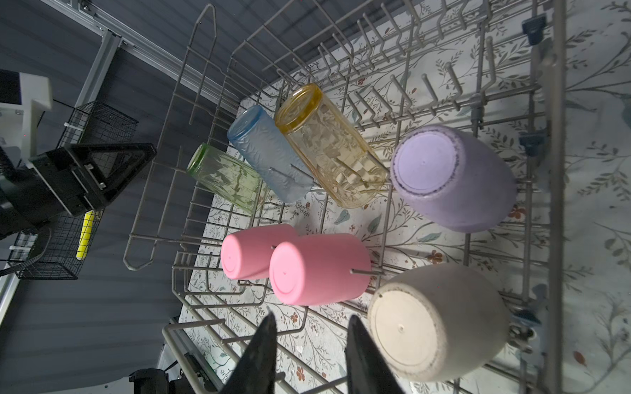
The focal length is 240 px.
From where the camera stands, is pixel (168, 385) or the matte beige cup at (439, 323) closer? The matte beige cup at (439, 323).
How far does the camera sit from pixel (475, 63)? 308 mm.
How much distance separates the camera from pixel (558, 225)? 111 mm.
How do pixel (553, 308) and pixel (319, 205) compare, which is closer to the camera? Pixel (553, 308).
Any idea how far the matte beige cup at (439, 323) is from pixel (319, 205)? 314 mm.
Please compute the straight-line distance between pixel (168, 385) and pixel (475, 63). 765 mm.
